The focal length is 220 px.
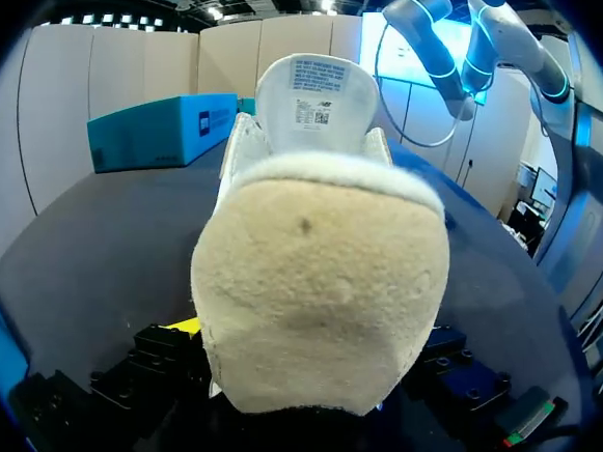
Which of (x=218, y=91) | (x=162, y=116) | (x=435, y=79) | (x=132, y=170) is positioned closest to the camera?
(x=162, y=116)

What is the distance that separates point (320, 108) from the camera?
122 mm

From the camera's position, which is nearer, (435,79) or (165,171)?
(165,171)

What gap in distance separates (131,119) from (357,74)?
17.26 inches

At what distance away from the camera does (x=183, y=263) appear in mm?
169

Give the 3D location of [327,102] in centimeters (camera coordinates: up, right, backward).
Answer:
(7.7, 1.6, -12.1)

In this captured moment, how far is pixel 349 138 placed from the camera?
0.424 ft

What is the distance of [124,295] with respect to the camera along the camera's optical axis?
0.13 meters

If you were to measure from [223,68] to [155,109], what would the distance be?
240.2 centimetres

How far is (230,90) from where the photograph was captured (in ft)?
6.88

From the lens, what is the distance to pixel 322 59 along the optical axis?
9.9 cm

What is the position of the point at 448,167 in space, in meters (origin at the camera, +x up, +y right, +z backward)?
(0.646, 1.583, -1.920)

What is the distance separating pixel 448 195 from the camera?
0.38 meters

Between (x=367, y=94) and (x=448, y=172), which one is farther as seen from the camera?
(x=448, y=172)

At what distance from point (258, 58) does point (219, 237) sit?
259.8 centimetres

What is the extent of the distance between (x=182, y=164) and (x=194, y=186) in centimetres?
11.2

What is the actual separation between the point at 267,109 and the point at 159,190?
259 millimetres

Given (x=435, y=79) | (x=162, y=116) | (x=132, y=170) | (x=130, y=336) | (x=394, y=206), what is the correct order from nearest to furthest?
(x=394, y=206)
(x=130, y=336)
(x=162, y=116)
(x=132, y=170)
(x=435, y=79)

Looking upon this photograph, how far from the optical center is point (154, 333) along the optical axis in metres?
0.06

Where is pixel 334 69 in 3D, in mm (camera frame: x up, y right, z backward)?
(92, 19, -104)

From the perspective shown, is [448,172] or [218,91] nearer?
[448,172]

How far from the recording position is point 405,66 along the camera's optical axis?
3.954 feet

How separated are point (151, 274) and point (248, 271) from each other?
0.545ft
